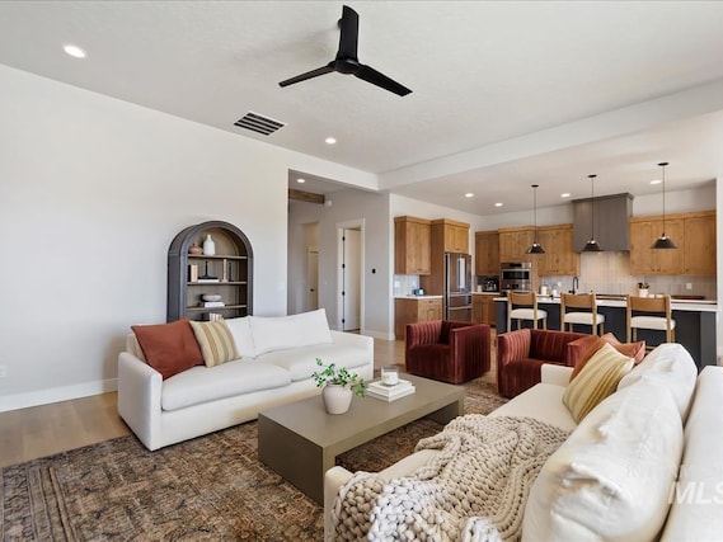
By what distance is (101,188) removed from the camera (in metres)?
4.04

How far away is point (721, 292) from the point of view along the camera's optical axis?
215 inches

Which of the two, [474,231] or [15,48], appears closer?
[15,48]

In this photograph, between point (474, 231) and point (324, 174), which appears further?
point (474, 231)

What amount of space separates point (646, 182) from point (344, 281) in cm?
592

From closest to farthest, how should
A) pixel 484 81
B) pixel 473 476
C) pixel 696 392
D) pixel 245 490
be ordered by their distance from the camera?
pixel 473 476
pixel 696 392
pixel 245 490
pixel 484 81

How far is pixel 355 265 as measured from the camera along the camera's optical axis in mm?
8302

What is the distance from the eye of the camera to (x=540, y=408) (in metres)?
2.18

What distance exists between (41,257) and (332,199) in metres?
5.26

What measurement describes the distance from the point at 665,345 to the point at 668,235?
5.91m

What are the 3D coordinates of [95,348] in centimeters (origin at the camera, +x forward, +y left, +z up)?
(399, 284, -83)

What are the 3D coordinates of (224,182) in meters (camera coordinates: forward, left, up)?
(4.96, 1.84, 1.20)

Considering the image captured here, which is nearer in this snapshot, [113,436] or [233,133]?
[113,436]

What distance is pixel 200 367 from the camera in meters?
3.16

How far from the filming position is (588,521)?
687 mm

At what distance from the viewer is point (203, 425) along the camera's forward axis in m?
2.83

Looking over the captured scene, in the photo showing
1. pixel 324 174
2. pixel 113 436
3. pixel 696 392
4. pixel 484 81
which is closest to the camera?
pixel 696 392

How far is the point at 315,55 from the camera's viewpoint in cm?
319

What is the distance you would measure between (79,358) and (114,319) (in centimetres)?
49

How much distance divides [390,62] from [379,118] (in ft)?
3.69

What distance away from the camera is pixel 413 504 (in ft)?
3.38

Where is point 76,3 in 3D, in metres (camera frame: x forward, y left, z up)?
(2.66, 2.02, 1.91)

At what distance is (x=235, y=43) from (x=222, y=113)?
146cm
